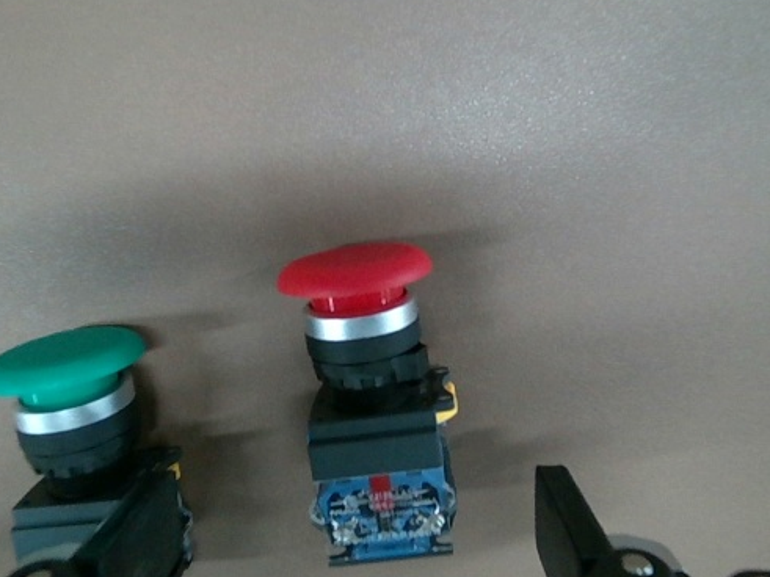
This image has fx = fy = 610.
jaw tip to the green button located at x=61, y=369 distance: 0.081 m
